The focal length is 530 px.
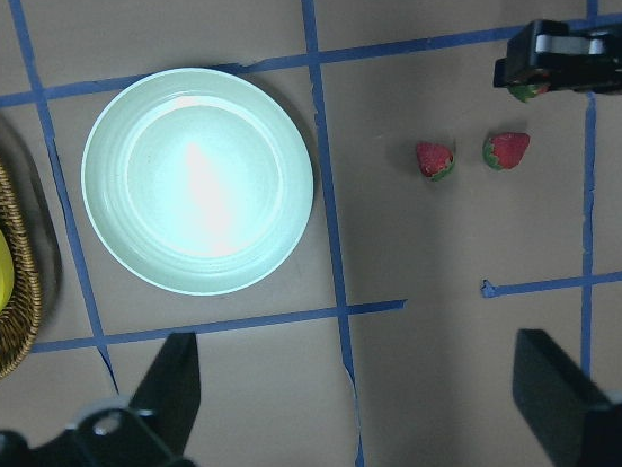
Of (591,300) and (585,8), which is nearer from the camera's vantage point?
(585,8)

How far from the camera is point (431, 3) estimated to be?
0.43 m

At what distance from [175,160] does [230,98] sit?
74mm

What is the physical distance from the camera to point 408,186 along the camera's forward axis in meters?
0.48

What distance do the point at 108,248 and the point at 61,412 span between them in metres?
0.20

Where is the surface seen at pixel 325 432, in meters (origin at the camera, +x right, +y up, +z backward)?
(0.015, -0.208, -0.557)

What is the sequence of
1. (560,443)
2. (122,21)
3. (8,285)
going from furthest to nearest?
(8,285) → (122,21) → (560,443)

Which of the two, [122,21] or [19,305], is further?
[19,305]

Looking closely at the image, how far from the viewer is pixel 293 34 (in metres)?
0.44

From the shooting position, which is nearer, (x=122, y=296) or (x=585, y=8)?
(x=585, y=8)

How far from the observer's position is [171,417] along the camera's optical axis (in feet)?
0.39

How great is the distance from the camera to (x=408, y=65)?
447 millimetres

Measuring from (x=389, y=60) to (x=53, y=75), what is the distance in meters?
0.29

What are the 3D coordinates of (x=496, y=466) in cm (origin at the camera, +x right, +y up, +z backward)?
(20.0, -25.1, -57.4)

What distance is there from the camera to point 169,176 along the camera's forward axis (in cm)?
46.5

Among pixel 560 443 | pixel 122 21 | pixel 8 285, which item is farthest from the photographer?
pixel 8 285

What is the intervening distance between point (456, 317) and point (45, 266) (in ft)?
1.30

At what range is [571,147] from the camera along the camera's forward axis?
1.546ft

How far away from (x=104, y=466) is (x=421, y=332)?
1.517ft

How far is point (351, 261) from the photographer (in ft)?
1.64

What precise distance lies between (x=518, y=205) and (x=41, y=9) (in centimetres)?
44.8

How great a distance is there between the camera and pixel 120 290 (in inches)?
19.91

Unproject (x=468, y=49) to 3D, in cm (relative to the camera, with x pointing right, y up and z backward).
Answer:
(13.4, 15.7, -44.4)
